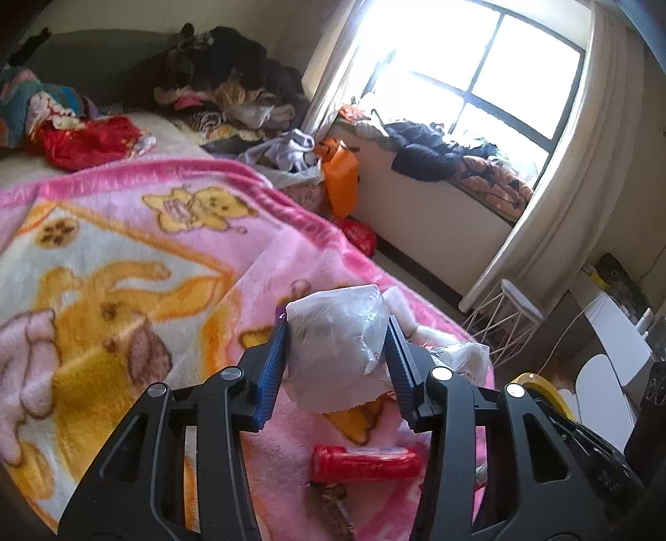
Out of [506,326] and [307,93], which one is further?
[307,93]

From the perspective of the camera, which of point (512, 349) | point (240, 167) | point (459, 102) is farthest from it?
point (459, 102)

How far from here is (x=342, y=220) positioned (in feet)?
5.204

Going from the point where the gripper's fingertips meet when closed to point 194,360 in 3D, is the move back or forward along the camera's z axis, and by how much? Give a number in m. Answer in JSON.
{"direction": "forward", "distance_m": 0.056}

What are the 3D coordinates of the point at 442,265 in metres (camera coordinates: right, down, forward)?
(0.691, 0.005, 1.516)

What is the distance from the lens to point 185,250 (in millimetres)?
320

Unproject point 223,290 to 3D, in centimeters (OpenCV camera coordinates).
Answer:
(-13.4, 3.1, 29.3)

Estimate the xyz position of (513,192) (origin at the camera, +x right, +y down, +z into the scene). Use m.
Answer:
(1.022, -0.413, 1.147)

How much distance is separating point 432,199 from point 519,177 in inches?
22.98

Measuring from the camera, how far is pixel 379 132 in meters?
1.527

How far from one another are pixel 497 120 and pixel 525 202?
101.3 cm

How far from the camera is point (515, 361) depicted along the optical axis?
1258 millimetres

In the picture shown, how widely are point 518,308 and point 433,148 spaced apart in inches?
40.18

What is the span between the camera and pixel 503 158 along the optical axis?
47.98 inches

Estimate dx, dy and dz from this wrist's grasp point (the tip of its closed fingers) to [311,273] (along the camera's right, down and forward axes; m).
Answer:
(-0.031, -0.022, 0.241)

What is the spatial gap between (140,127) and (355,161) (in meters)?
1.194

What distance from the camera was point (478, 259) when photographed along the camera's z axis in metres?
1.365

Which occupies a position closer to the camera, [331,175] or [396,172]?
[331,175]

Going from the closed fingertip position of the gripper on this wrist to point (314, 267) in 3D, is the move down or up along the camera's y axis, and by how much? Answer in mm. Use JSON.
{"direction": "up", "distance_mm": 31}

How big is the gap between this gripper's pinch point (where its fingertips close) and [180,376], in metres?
0.144

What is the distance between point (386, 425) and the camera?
22.7 centimetres

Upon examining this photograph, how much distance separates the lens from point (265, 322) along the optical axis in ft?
0.925

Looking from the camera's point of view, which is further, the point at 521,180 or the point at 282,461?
the point at 521,180

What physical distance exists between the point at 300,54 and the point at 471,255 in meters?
1.960

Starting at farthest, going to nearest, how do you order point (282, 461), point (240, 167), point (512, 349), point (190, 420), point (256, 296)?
point (512, 349)
point (240, 167)
point (256, 296)
point (282, 461)
point (190, 420)

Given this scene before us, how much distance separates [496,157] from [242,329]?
5.272ft

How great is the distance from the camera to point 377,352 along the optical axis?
0.104 m
